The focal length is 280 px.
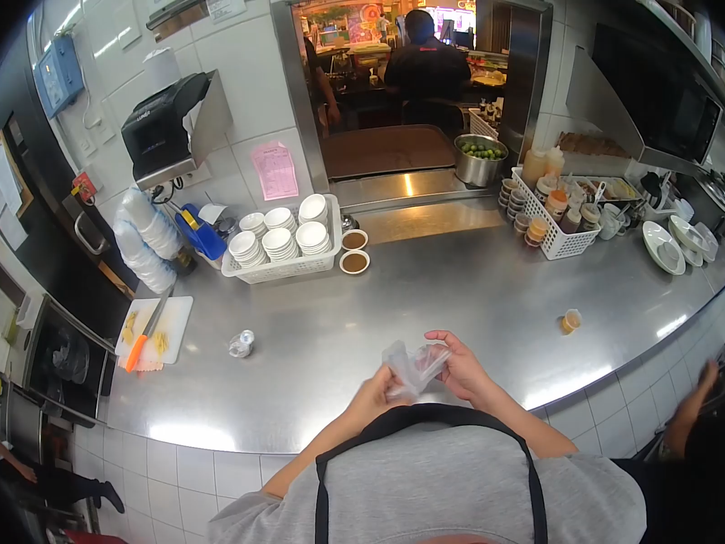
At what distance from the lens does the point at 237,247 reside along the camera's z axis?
2.123ft

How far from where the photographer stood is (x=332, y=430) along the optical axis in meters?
0.33

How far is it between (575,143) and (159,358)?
1399mm

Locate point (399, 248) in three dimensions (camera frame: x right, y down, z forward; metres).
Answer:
(0.097, -0.062, 0.727)

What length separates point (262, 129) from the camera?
0.58 m

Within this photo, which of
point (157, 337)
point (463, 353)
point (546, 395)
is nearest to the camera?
point (463, 353)

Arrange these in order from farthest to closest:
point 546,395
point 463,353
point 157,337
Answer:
point 157,337 → point 546,395 → point 463,353

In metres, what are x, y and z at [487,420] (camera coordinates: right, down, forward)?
(0.176, 0.210, 0.325)

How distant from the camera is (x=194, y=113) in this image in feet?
1.20

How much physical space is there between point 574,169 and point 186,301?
1403 mm

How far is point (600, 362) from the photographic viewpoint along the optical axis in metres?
0.44

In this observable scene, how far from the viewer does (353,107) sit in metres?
1.86

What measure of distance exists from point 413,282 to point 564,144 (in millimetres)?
676

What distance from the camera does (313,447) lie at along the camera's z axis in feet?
1.06

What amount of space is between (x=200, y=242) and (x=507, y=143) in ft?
3.13

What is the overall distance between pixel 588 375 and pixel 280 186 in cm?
89.0

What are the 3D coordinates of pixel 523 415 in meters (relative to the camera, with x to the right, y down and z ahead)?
(0.226, 0.203, 0.309)

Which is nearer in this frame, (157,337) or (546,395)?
(546,395)

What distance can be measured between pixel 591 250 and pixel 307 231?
2.796 ft

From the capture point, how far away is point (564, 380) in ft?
1.47

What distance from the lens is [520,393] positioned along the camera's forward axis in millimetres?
467

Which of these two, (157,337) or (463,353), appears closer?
(463,353)
